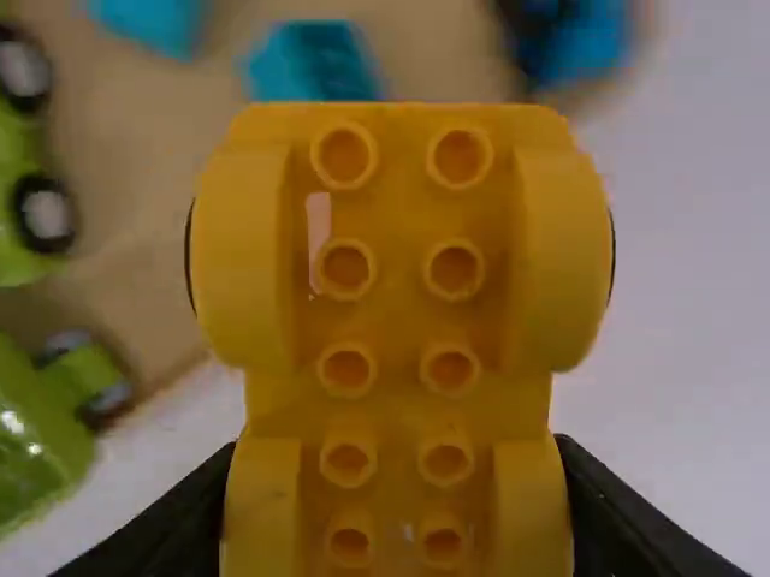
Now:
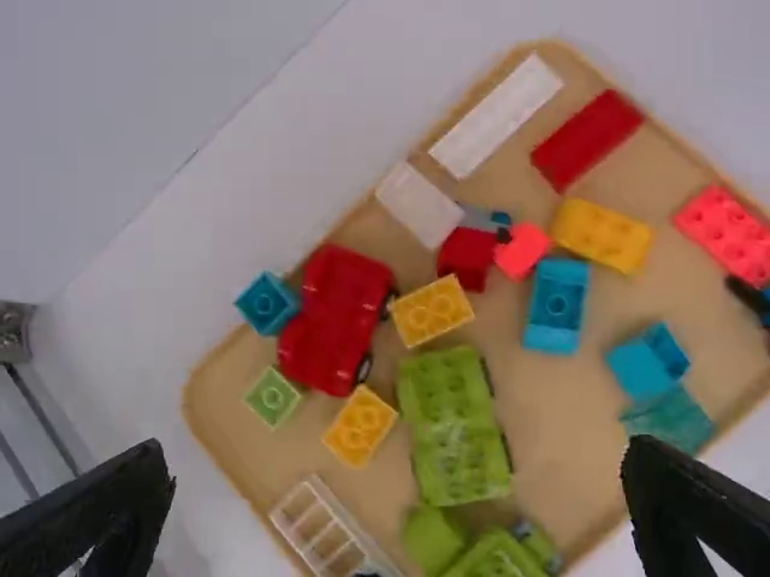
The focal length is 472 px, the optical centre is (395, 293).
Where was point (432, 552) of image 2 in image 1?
out of view
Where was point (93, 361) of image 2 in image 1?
out of view
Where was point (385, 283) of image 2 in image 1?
out of view
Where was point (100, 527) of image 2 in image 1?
on the gripper
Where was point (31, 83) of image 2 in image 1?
out of view
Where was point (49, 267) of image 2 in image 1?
out of view
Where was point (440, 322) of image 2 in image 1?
out of view
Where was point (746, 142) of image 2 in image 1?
out of view
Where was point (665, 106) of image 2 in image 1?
out of view
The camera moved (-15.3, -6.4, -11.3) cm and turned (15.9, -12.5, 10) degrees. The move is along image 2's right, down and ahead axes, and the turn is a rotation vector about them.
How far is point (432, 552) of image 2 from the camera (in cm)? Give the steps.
In image 1: out of view, so can't triangulate
Depth: about 28.8 cm
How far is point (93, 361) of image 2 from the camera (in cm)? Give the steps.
In image 1: out of view, so can't triangulate
Depth: about 38.2 cm
